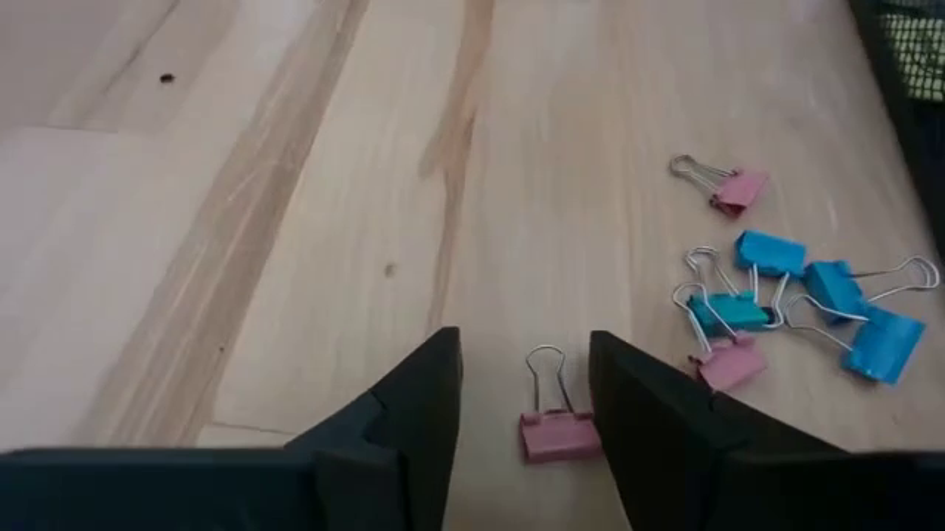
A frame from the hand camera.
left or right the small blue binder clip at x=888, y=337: right
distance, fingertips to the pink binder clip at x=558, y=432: 2.0 centimeters
